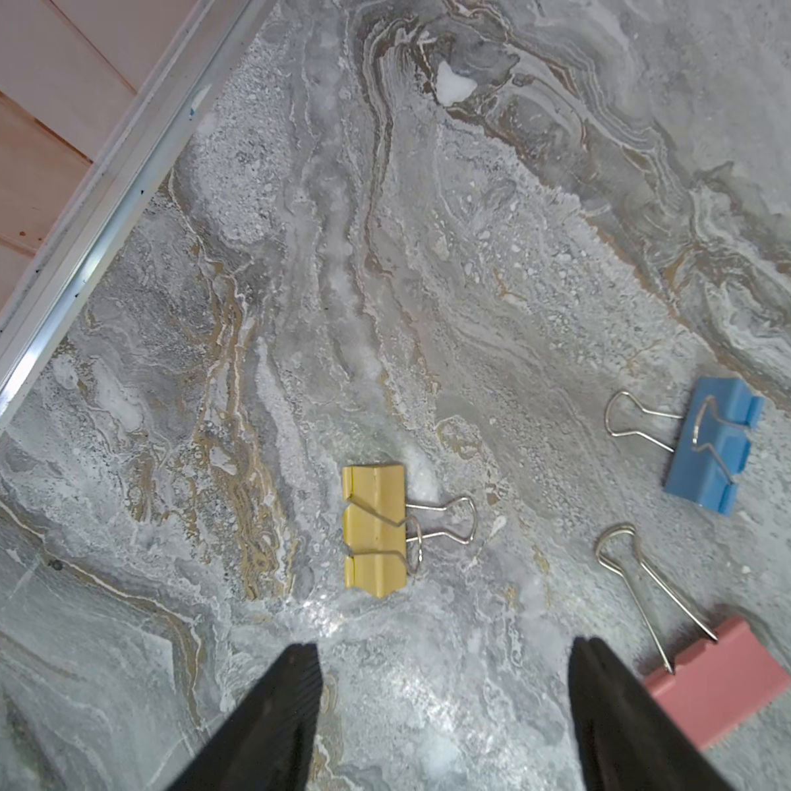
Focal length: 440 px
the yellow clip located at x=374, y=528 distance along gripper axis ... 8 cm
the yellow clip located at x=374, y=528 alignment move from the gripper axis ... left: 3 cm and down: 4 cm
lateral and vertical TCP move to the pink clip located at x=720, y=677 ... right: 11 cm and down: 8 cm
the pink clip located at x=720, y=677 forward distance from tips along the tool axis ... 5 cm
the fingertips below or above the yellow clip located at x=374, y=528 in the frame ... below
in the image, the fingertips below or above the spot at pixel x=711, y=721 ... above
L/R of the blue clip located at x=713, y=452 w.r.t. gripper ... right
